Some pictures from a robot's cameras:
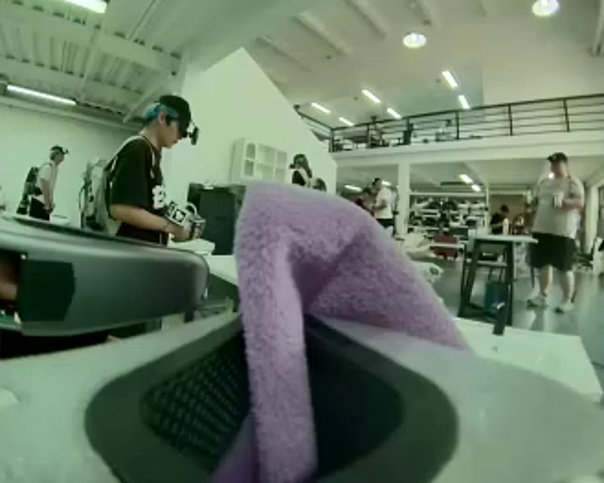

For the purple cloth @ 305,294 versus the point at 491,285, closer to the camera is the purple cloth @ 305,294.
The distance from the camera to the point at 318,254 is 0.3 ft.
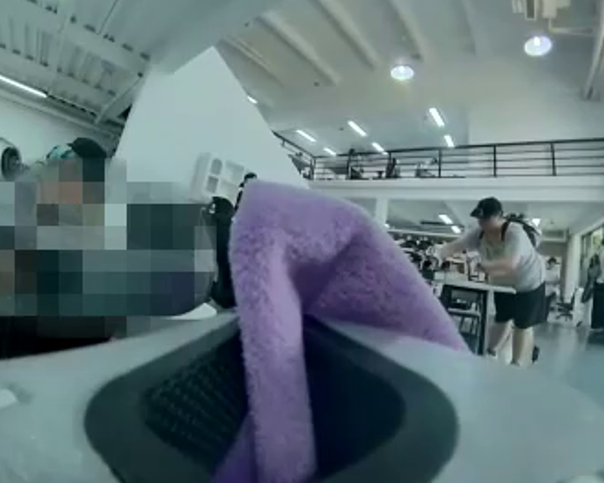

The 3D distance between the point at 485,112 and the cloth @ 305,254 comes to 20.8 ft.
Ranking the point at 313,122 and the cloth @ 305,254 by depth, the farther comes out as the point at 313,122.
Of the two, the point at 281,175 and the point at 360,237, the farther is the point at 281,175.
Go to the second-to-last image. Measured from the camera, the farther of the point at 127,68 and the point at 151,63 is the point at 127,68.
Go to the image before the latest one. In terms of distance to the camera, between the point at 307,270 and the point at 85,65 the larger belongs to the point at 85,65.
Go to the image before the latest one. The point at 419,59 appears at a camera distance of 14.6 ft.
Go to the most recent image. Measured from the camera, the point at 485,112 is 15.1 ft away.
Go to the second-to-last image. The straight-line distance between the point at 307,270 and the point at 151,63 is 12.1 ft.
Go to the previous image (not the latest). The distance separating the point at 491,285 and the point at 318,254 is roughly 10.5 ft.
